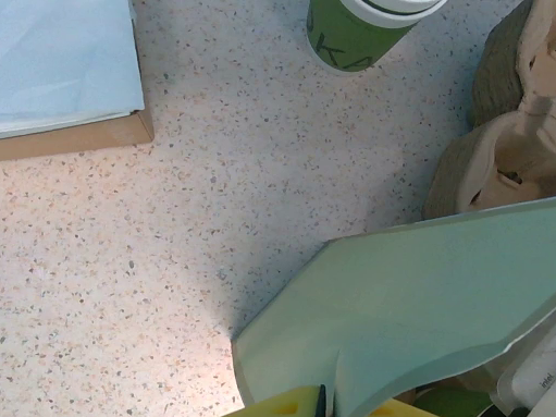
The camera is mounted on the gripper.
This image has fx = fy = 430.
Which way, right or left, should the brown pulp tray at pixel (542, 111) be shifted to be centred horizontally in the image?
left
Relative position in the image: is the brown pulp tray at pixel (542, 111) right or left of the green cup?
right
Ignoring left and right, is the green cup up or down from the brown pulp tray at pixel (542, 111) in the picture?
up
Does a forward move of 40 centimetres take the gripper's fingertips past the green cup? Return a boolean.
true
